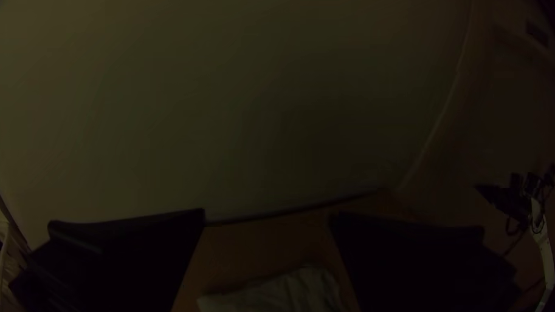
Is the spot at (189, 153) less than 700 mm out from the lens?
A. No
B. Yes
B

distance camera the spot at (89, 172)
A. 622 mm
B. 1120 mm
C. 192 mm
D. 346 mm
D

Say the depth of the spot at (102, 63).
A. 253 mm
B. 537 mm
A

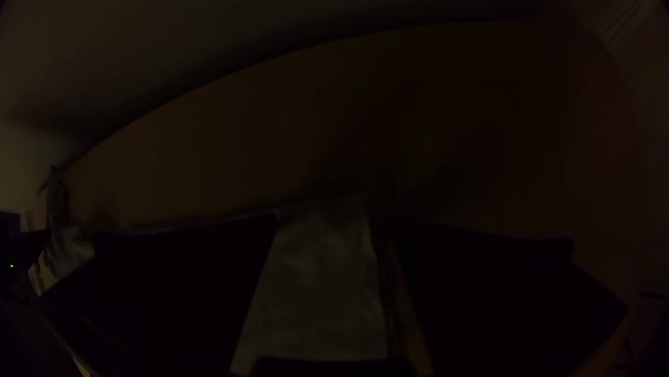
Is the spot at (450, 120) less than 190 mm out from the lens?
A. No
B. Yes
B

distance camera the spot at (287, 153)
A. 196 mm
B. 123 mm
B

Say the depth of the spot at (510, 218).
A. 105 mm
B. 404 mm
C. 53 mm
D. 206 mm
A

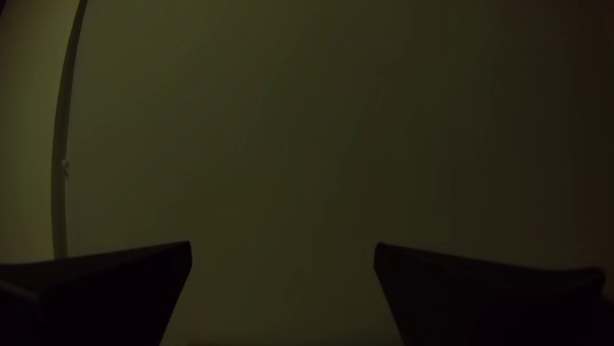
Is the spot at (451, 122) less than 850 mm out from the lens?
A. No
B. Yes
B

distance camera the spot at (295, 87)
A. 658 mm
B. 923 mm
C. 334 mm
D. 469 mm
A

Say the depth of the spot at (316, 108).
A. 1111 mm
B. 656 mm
B

